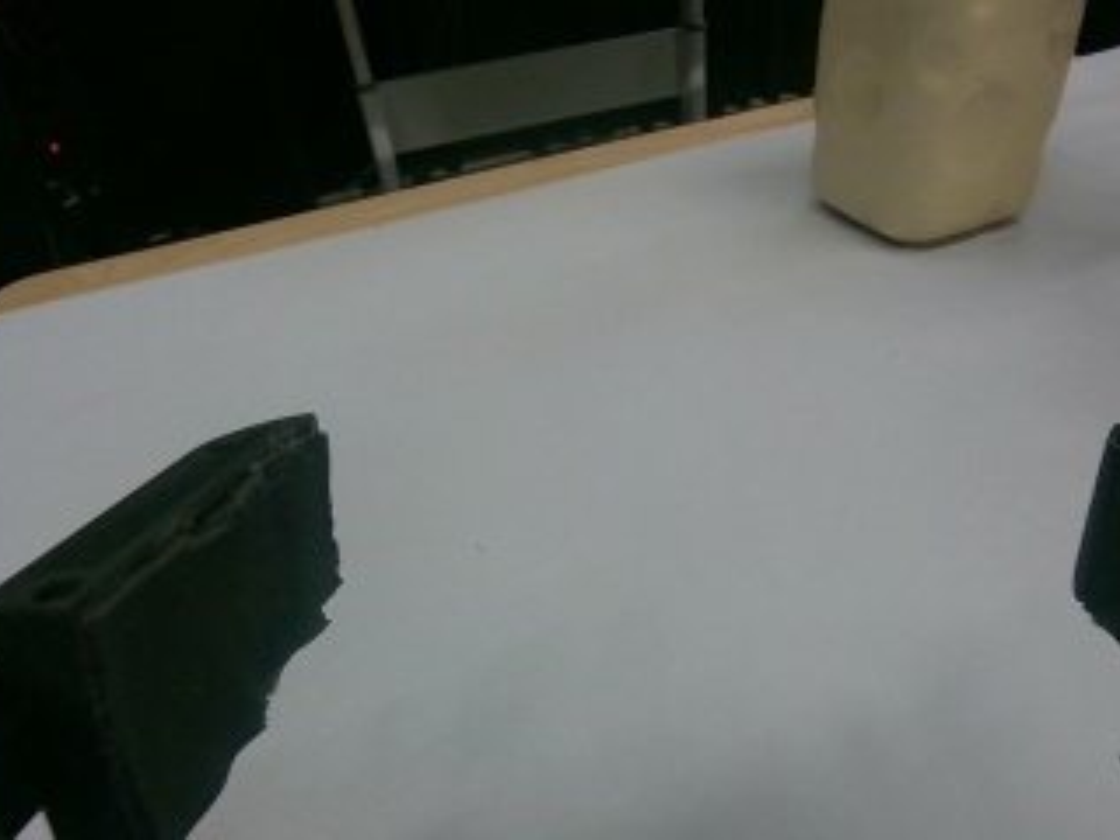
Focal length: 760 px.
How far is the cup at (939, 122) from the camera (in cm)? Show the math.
Real size ≈ 9.7 cm
Endpoints: (817, 122), (1051, 122)
Size in the image = 1051 − 817 = 234 px
Depth = focal length × real size / size in the image = 760 × 9.7 / 234 = 31.5 cm
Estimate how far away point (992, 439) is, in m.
0.24
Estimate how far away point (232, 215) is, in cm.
163.6
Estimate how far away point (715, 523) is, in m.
0.22
